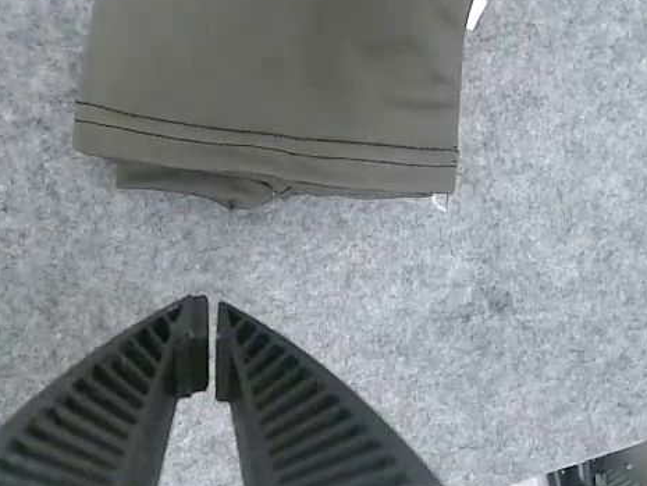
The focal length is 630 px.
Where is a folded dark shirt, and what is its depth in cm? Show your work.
Pixel: (288, 32)
Edge pixels: (88, 43), (462, 43)
Size in pixels = 462 − 88 = 374 px
Physical size ≈ 14.8 cm
Depth = focal length × physical size ÷ size in pixels = 630 × 14.8 ÷ 374 = 24.9 cm
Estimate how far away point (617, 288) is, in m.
0.33
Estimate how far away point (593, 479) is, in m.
1.05
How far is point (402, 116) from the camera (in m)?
0.26
